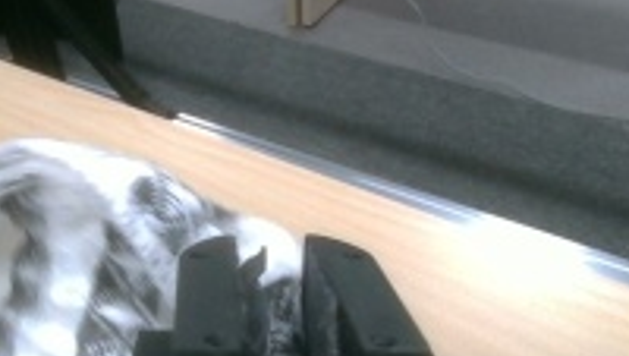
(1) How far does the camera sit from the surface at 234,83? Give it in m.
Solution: 1.605 m
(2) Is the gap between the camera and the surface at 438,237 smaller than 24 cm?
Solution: No
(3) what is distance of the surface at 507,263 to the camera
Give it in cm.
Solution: 39.4 cm
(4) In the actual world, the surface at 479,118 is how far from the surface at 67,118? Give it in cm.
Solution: 113.2 cm
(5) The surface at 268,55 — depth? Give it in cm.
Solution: 168.0 cm
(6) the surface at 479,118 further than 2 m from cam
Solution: No
